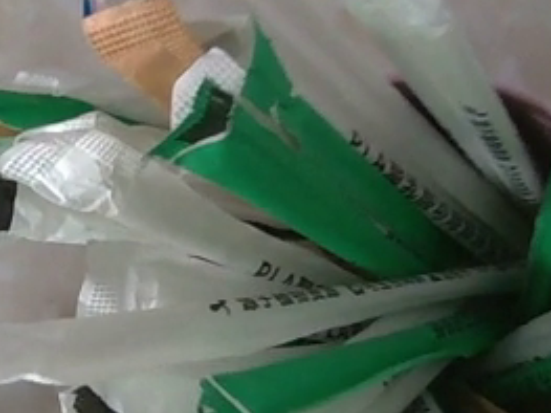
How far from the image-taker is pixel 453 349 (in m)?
0.18

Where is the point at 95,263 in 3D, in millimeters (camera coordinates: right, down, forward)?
(-31, 10, 141)

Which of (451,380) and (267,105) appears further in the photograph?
(451,380)

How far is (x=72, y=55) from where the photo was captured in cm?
38.4

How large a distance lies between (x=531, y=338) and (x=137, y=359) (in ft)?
0.31

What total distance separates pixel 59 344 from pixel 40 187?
25 mm

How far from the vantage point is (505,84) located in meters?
0.33

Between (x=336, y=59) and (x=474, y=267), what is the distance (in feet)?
0.25

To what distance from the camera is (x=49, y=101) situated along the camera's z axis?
4.85 inches

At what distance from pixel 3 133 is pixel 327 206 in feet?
0.18

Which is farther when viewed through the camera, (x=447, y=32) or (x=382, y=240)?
(x=382, y=240)

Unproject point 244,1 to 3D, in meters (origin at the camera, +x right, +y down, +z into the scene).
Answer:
(-0.005, -0.035, 0.137)

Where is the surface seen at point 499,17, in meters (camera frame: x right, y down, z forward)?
(0.090, -0.076, 0.330)

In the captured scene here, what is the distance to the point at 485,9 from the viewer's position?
333mm

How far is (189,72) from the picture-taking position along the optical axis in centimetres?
11.6

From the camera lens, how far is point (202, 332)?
136 mm

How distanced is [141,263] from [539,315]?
10.3cm

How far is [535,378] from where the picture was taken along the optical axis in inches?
6.86

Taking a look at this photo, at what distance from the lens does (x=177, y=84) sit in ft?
0.38

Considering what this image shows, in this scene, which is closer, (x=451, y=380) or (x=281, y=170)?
(x=281, y=170)

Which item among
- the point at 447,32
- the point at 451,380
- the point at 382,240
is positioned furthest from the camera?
the point at 451,380

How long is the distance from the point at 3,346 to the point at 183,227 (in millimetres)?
40

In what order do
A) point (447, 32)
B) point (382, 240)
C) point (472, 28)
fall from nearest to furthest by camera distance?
point (447, 32), point (382, 240), point (472, 28)
